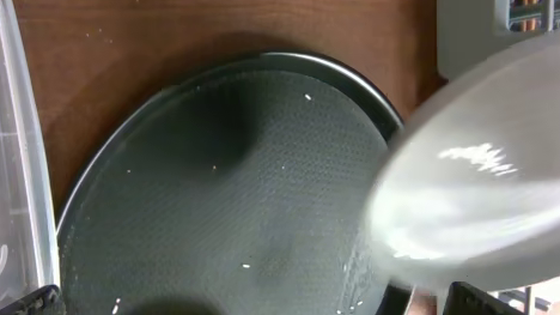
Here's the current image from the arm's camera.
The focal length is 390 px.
How far is the spot at pixel (x=549, y=25) from me, looking through this camera?
(A) 7 inches
(B) 13 inches
=> B
The spot at pixel (x=158, y=165) closer than the spot at pixel (x=36, y=56)?
(A) Yes
(B) No
=> B
What distance separates the spot at pixel (x=458, y=88) from the spot at pixel (x=79, y=128)?
(A) 3 inches
(B) 5 inches
(C) 9 inches
=> C
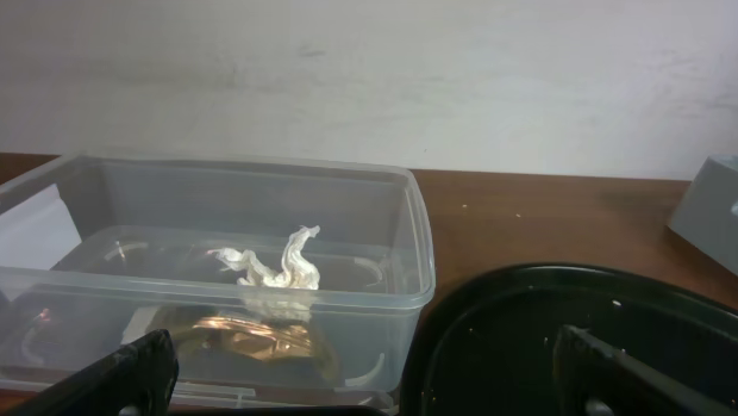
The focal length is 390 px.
How far is the spot at pixel (x=183, y=198) from me, looking through this camera?
(A) 16 inches
(B) 9 inches
(C) 27 inches
=> A
The spot at pixel (x=283, y=167) closer than the spot at pixel (x=552, y=69)?
(A) No
(B) Yes
=> B
What distance separates the spot at pixel (x=283, y=167) from the spot at pixel (x=183, y=198)?
(A) 9 inches
(B) 16 inches
(C) 5 inches
=> C
